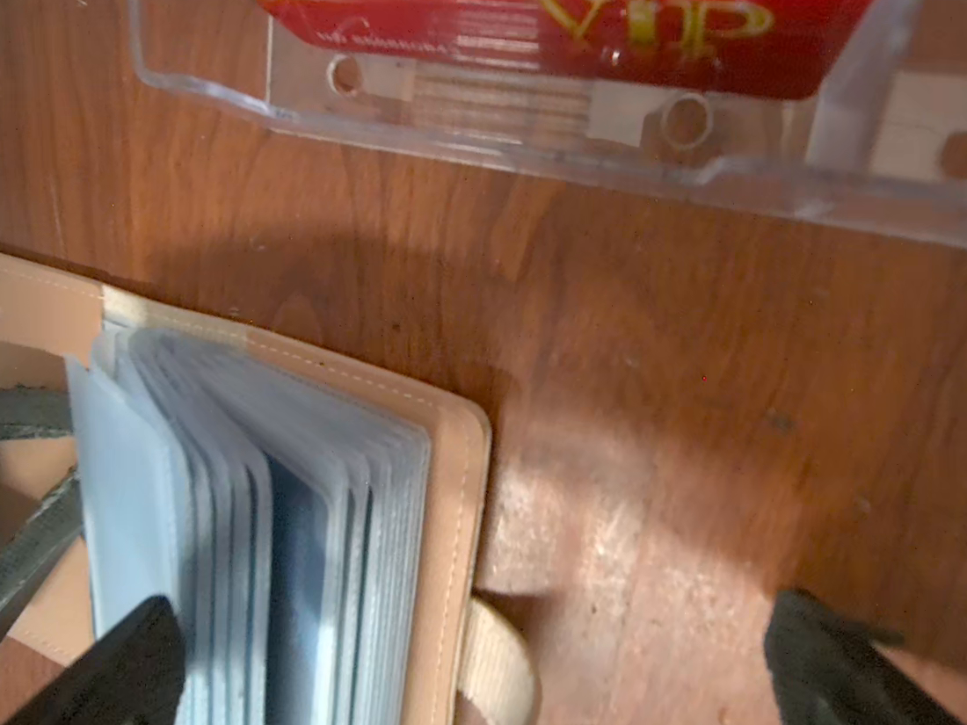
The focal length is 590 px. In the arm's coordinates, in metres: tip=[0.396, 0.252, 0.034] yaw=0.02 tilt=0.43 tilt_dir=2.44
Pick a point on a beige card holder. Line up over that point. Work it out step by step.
Beige card holder: at (26, 314)
Going straight down, the gripper lands at: (523, 548)
Gap right in the image ~ -0.135 m
Gap up in the image ~ 0.034 m
Image right, in the arm's axes = (cos(yaw), sin(yaw)) = (cos(0.02), sin(0.02)) = (1.000, 0.020)
Image up, in the arm's axes = (-sin(yaw), cos(yaw)) = (-0.020, 1.000)
Move = gap right * image right + gap up * image up = -0.135 * (1.000, 0.020) + 0.034 * (-0.020, 1.000) = (-0.136, 0.031) m
New position = tip + move = (0.396, 0.252) + (-0.136, 0.031) = (0.260, 0.283) m
Length of the move = sqrt((-0.136)**2 + 0.031**2) = 0.139 m
Already lined up (within 0.02 m)? 0.139 >= 0.02, so no
